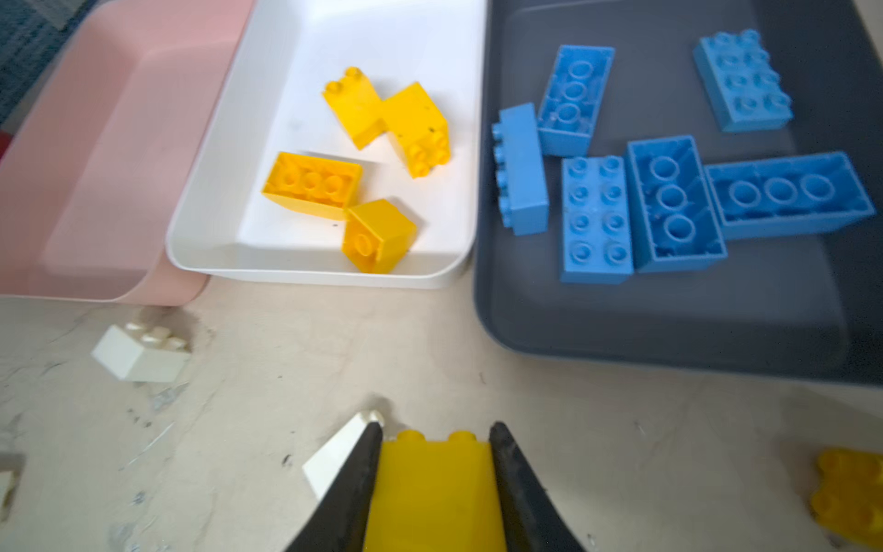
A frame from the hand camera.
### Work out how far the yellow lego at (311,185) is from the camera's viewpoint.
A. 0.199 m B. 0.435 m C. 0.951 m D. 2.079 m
A. 0.199 m

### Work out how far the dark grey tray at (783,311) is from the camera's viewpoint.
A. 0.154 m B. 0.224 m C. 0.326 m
A. 0.154 m

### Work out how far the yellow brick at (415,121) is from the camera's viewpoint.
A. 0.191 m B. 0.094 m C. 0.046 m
A. 0.191 m

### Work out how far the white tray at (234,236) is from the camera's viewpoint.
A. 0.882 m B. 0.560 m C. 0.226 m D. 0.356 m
C. 0.226 m

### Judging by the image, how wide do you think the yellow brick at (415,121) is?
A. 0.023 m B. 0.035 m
B. 0.035 m

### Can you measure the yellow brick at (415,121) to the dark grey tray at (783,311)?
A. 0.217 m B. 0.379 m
A. 0.217 m

